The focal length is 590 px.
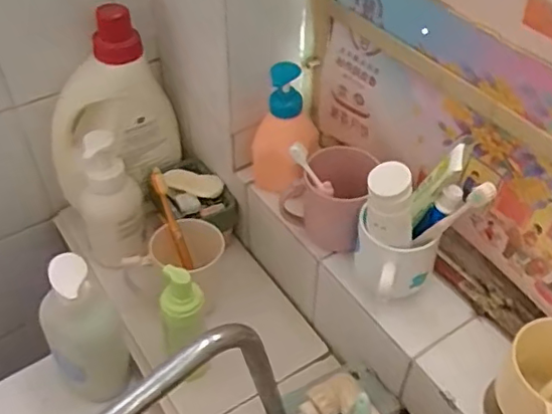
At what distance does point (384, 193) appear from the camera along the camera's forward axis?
51.1 cm

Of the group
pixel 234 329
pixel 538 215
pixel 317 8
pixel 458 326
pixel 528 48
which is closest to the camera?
pixel 234 329

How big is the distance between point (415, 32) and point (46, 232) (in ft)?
1.98

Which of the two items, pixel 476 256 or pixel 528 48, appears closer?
pixel 528 48

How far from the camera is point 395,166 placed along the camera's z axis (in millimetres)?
512

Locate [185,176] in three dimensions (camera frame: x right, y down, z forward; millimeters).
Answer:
(-124, -42, 821)

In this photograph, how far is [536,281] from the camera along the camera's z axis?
571 millimetres

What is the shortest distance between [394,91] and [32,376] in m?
0.55

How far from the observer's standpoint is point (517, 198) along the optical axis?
0.56 m

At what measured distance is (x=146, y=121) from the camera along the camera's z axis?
77.9cm

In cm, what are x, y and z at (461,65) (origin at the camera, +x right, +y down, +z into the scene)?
(17.4, -13.3, 55.4)

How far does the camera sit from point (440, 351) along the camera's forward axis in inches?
23.25

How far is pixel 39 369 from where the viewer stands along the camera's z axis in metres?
0.73

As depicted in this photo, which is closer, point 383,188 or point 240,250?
point 383,188

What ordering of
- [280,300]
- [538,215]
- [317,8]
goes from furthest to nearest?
[280,300] > [317,8] > [538,215]

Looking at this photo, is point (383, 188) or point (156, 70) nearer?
point (383, 188)

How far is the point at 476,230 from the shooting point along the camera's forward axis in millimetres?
617

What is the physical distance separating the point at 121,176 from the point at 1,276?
0.29 metres

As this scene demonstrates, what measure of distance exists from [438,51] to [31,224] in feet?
2.03

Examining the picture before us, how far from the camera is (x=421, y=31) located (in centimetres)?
57.2

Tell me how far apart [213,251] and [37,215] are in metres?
0.29

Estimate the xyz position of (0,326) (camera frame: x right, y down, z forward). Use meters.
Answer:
(-0.420, 0.182, 0.916)

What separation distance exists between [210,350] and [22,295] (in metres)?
0.61
